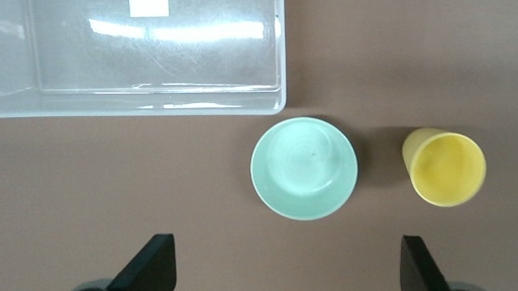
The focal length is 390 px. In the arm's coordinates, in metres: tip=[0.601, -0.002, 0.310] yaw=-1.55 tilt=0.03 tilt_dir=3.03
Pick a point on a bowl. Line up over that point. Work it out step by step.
Bowl: pixel (303, 168)
Spot straight below the gripper: (304, 132)
Gap right in the picture: about -0.003 m
Gap up in the picture: about -0.045 m
Picture right, in the arm's axes = (cos(yaw), sin(yaw)) = (cos(-1.55), sin(-1.55)) = (0.021, -1.000)
Picture up, in the arm's axes = (-sin(yaw), cos(yaw)) = (1.000, 0.021)
Move = gap right * picture right + gap up * picture up = -0.003 * (0.021, -1.000) + (-0.045) * (1.000, 0.021) = (-0.045, 0.002) m
Goal = tip + move = (0.601, -0.002) + (-0.045, 0.002) = (0.556, 0.000) m
Distance to move = sqrt((-0.045)^2 + 0.002^2) = 0.045 m
Lined up already (within 0.02 m)? 0.045 >= 0.02, so no
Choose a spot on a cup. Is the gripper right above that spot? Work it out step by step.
Cup: pixel (444, 166)
Spot straight below the gripper: (304, 132)
Gap right in the picture: about 0.163 m
Gap up in the picture: about -0.040 m
Picture right, in the arm's axes = (cos(yaw), sin(yaw)) = (cos(-1.55), sin(-1.55)) = (0.021, -1.000)
Picture up, in the arm's axes = (-sin(yaw), cos(yaw)) = (1.000, 0.021)
Move = gap right * picture right + gap up * picture up = 0.163 * (0.021, -1.000) + (-0.040) * (1.000, 0.021) = (-0.037, -0.164) m
Goal = tip + move = (0.601, -0.002) + (-0.037, -0.164) = (0.564, -0.166) m
Distance to move = sqrt((-0.037)^2 + (-0.164)^2) = 0.168 m
Lined up (within 0.02 m)? 0.168 >= 0.02, so no
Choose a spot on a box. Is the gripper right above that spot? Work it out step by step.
Box: pixel (148, 66)
Spot straight below the gripper: (304, 132)
Gap right in the picture: about -0.182 m
Gap up in the picture: about 0.084 m
Picture right, in the arm's axes = (cos(yaw), sin(yaw)) = (cos(-1.55), sin(-1.55)) = (0.021, -1.000)
Picture up, in the arm's axes = (-sin(yaw), cos(yaw)) = (1.000, 0.021)
Move = gap right * picture right + gap up * picture up = -0.182 * (0.021, -1.000) + 0.084 * (1.000, 0.021) = (0.080, 0.184) m
Goal = tip + move = (0.601, -0.002) + (0.080, 0.184) = (0.681, 0.182) m
Distance to move = sqrt(0.080^2 + 0.184^2) = 0.201 m
Lined up (within 0.02 m)? 0.201 >= 0.02, so no
